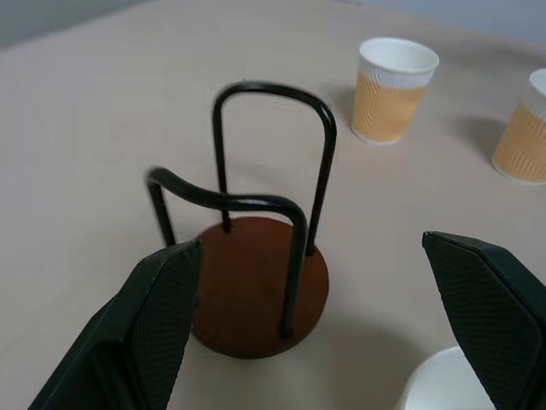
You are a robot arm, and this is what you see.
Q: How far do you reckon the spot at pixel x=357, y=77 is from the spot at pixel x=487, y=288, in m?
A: About 0.279 m
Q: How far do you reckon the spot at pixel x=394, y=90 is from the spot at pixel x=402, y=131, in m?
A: About 0.056 m
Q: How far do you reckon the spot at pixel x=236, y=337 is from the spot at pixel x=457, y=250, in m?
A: About 0.138 m
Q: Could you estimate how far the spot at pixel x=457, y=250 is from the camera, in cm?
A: About 8.6 cm
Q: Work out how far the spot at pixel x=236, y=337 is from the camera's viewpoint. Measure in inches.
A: About 7.4 in
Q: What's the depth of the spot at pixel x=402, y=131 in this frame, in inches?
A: About 13.2 in
